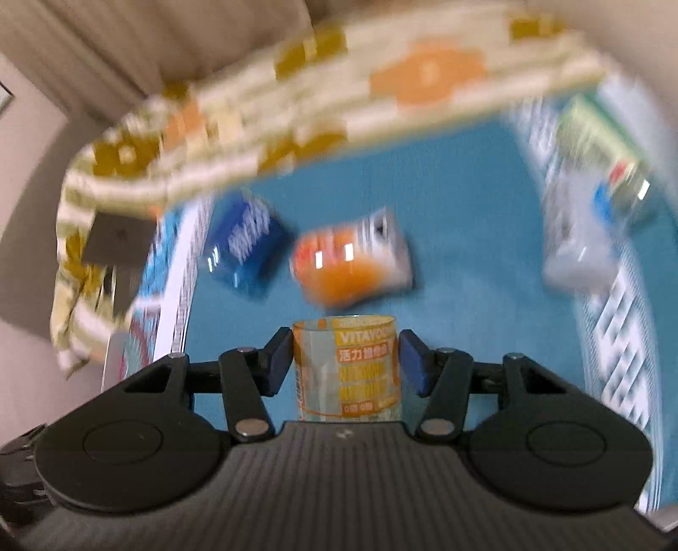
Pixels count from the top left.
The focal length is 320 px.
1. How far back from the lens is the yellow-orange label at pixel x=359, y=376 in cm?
11.9 centimetres
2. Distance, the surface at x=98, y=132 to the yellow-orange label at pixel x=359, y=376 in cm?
185.9 centimetres
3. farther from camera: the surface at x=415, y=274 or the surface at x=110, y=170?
The surface at x=110, y=170
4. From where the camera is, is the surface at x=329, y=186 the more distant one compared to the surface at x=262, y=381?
Yes
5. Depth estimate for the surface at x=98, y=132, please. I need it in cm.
120.2 centimetres
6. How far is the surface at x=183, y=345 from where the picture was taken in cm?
32.8 centimetres
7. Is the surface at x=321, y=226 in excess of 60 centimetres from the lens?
No
